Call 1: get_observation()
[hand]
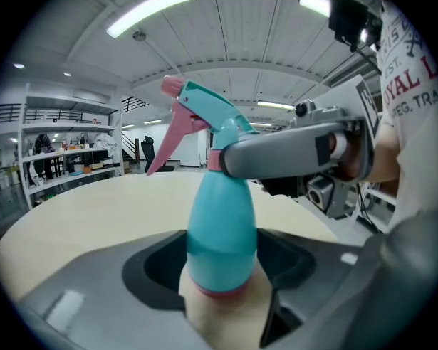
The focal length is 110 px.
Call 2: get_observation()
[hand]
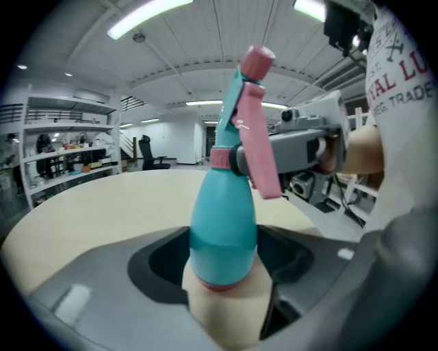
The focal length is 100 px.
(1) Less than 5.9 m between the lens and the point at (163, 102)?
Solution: yes
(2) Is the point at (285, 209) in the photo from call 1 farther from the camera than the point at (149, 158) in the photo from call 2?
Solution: no
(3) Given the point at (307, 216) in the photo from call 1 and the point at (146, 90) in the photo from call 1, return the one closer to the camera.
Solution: the point at (307, 216) in the photo from call 1
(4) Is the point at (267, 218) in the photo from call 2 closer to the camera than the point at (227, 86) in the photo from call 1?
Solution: yes
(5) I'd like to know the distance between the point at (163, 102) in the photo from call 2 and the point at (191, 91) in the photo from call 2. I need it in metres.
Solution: 1.60 m
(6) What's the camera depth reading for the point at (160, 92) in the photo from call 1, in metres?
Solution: 2.84 m
